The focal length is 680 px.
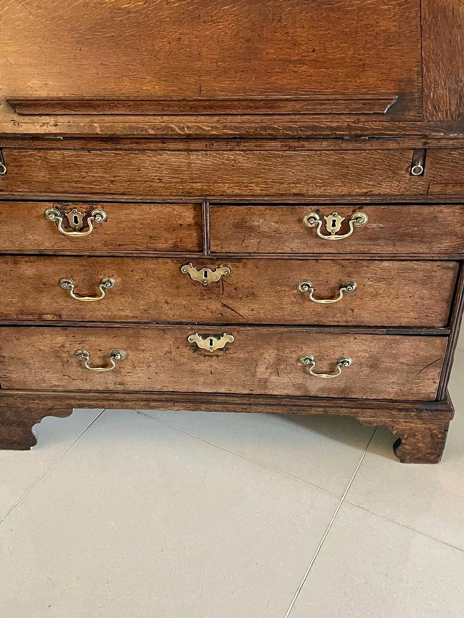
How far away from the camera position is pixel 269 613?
1388mm

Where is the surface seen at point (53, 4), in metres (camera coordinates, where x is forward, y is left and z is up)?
(1.26, 0.34, 0.58)

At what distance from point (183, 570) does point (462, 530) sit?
2.05 ft

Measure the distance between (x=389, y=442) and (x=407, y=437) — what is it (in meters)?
0.11

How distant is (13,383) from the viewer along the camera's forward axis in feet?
5.36

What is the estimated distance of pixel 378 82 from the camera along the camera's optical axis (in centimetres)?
123

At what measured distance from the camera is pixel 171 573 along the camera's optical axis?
1.45m

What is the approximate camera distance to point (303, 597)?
1419 mm

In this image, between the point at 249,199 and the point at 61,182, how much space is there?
0.37 metres

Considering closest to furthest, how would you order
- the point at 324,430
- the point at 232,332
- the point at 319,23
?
1. the point at 319,23
2. the point at 232,332
3. the point at 324,430

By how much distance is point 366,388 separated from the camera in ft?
5.25

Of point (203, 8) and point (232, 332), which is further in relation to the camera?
point (232, 332)

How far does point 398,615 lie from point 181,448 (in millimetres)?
625

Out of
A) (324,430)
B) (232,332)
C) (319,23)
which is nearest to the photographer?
(319,23)

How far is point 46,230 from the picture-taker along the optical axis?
138 cm

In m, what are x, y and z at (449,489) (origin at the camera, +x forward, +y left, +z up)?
(1.64, -0.51, -0.42)

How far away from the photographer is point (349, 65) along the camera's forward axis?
1.24m

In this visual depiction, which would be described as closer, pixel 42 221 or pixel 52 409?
pixel 42 221

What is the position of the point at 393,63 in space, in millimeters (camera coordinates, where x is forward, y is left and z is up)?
(1238, -296, 450)

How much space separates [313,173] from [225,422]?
2.60 feet

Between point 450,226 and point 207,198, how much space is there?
1.58 ft

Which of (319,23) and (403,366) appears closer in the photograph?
(319,23)

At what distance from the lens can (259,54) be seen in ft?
4.08
